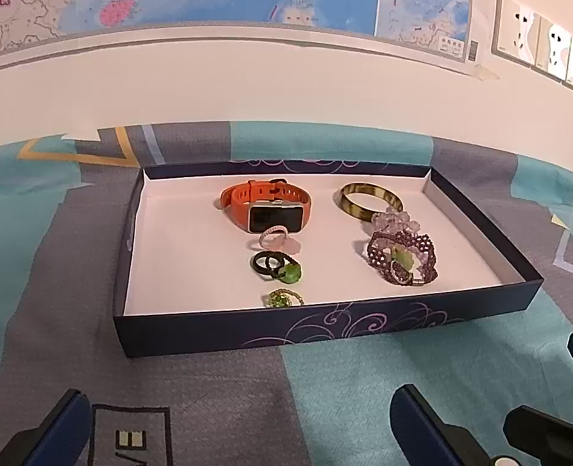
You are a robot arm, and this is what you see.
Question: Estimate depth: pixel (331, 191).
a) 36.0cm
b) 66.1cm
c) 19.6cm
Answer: a

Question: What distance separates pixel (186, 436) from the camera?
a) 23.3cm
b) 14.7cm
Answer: b

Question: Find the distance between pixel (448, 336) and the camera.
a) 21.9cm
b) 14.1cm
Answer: a

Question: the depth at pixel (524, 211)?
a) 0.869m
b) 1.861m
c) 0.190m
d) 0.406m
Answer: d

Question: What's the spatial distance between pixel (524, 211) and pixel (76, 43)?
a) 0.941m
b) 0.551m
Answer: b

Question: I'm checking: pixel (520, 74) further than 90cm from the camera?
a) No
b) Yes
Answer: a

